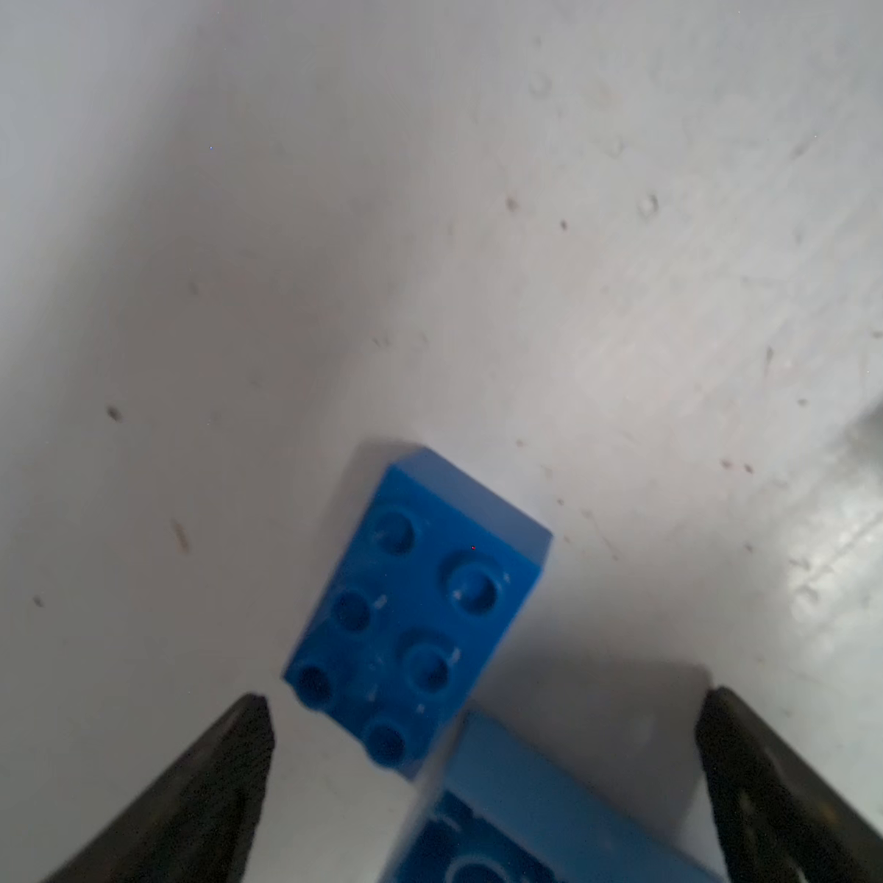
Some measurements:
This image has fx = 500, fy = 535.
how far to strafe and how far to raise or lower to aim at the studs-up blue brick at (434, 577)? left by 0.8 centimeters, up by 2.8 centimeters
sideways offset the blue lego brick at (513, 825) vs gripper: right by 0.6 centimeters
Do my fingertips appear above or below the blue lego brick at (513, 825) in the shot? above
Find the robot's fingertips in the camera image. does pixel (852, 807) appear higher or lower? lower
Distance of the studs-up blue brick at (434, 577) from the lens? 8.6 centimeters
